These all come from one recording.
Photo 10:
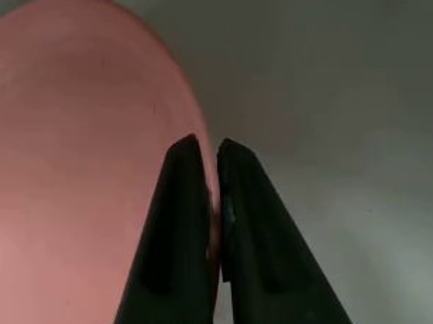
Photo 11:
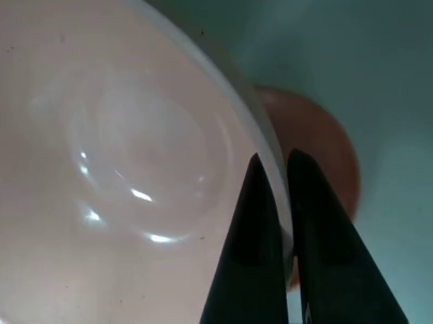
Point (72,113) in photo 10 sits 0.160m from the camera.
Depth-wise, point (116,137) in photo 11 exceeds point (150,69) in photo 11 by 0.024m.
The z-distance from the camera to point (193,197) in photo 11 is 0.165m.
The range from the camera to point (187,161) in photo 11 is 0.161m.
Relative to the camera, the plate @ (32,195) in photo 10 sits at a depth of 0.167m.
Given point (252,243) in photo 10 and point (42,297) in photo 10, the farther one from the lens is point (42,297) in photo 10.
